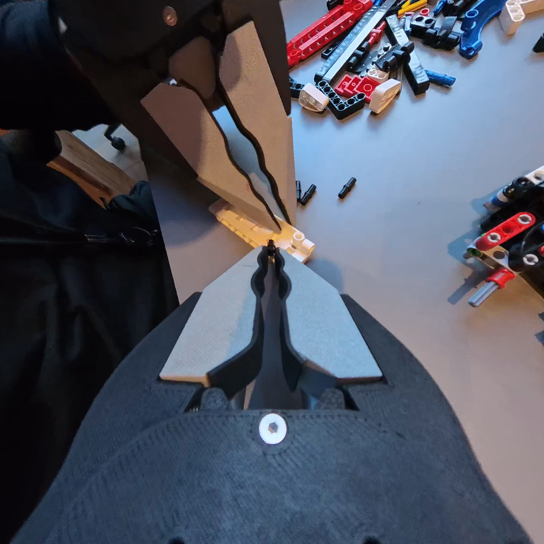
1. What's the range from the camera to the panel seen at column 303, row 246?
6.1 inches
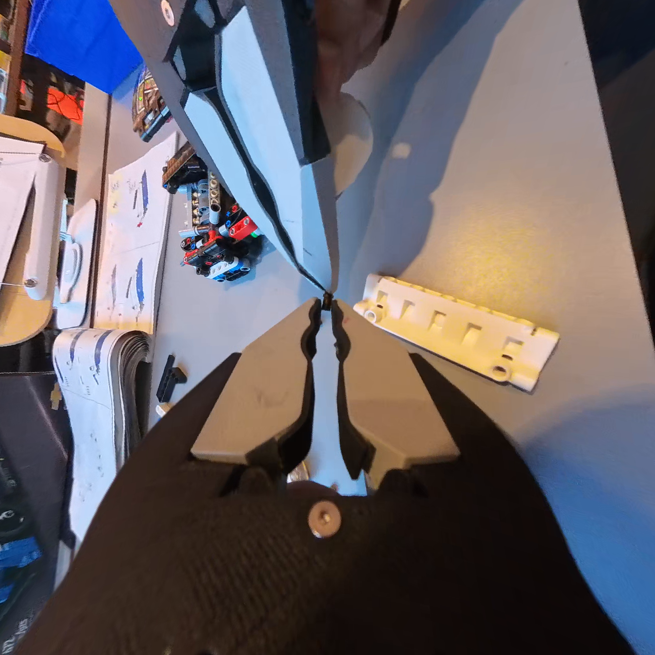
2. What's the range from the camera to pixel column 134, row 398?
11.5 inches
